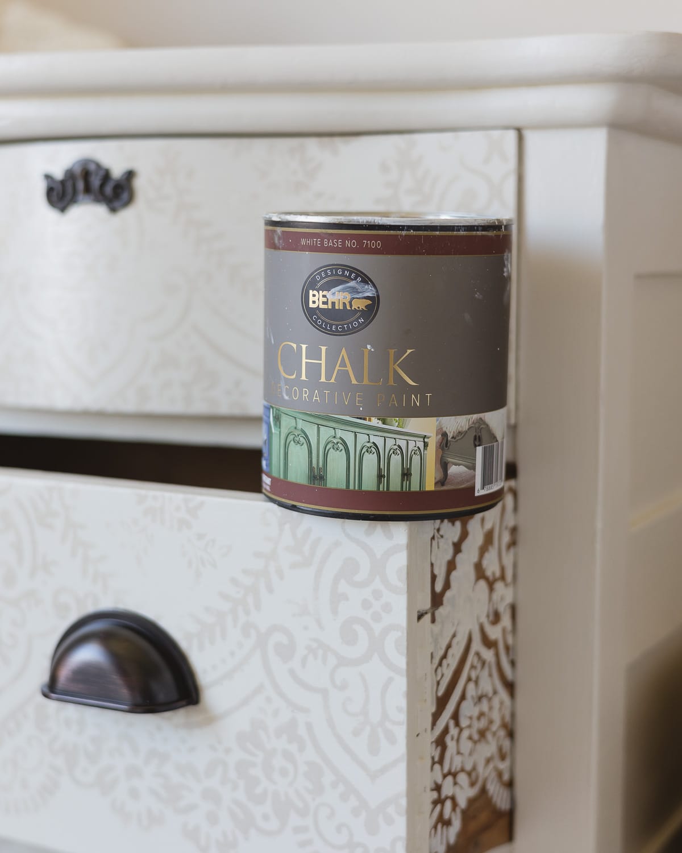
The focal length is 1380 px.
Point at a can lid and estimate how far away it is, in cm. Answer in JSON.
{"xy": [391, 221], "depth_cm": 56.2}
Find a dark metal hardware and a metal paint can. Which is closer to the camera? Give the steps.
Dark metal hardware: at (121, 665), depth ≈ 64.3 cm
Metal paint can: at (385, 364), depth ≈ 56.9 cm
Comparison: 56.9 < 64.3
Closer to the camera: metal paint can
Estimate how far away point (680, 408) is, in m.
0.756
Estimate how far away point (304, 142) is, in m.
0.674
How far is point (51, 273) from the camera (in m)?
0.709
